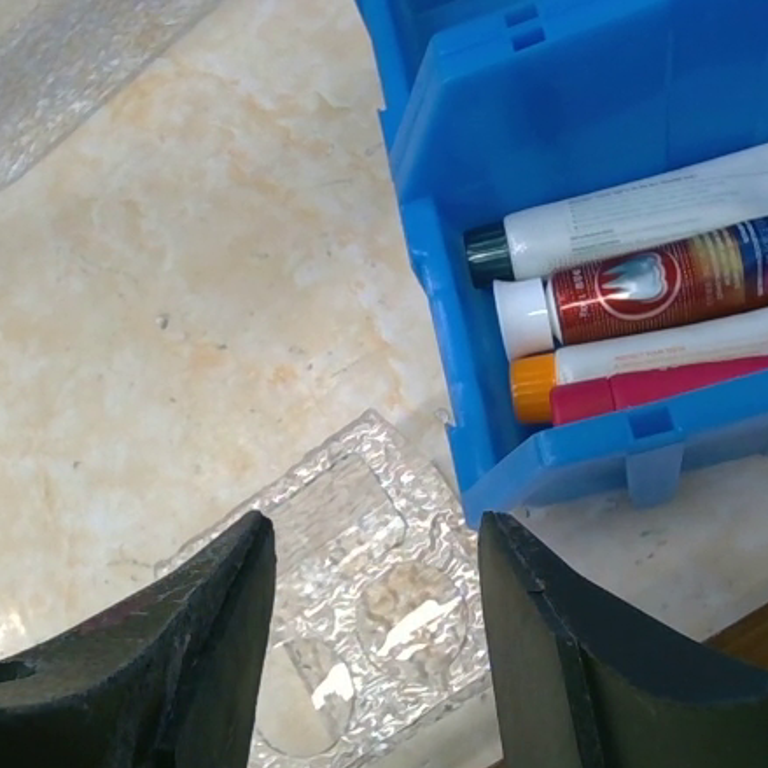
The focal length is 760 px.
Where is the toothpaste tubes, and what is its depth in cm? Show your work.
Location: (707, 263)
Opposite edges: (731, 227), (752, 308)
Apparent size = √((752 − 731)² + (308 − 227)²) = 84 px
Real size ≈ 3.2 cm
Distance from the camera = focal length × real size / apparent size = 760 × 3.2 / 84 = 29.0 cm
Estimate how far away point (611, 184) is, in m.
0.328
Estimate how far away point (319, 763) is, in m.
0.319
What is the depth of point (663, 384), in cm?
26.4
